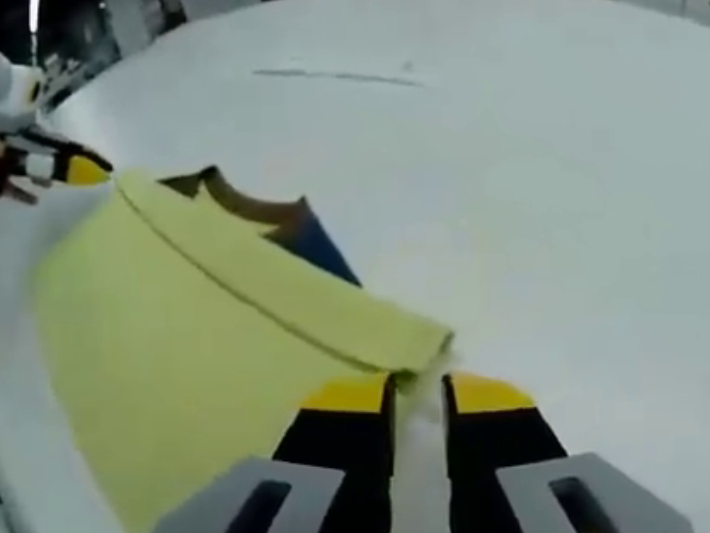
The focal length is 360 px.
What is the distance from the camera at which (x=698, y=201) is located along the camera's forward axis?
14.9 centimetres

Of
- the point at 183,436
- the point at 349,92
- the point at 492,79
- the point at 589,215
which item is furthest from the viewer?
the point at 349,92

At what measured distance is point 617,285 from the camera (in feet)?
0.464

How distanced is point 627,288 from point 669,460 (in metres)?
0.088

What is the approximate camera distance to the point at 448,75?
0.316m

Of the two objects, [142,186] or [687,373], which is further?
[142,186]

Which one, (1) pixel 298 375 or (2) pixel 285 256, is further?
(2) pixel 285 256

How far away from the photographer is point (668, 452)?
0.089m

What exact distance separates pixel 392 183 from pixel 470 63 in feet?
0.687

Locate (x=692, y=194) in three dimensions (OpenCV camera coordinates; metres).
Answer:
(0.215, -0.039, 0.154)

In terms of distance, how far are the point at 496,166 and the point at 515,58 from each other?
207mm

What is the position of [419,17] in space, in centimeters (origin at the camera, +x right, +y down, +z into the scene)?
(9.3, -40.9, 48.8)

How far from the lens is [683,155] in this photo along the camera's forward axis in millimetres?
174

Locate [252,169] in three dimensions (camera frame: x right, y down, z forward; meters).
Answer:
(-0.086, -0.076, 0.281)

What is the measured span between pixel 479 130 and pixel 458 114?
0.031 metres

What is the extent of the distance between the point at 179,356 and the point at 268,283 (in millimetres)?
66

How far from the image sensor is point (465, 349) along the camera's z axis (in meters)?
0.148

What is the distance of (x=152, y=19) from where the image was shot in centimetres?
455.1

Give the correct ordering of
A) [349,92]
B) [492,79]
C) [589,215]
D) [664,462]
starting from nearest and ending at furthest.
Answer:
[664,462]
[589,215]
[492,79]
[349,92]

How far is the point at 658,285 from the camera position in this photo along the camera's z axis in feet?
0.435

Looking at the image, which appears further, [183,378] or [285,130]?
[285,130]

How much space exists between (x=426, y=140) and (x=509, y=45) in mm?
237

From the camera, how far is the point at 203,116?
399 millimetres
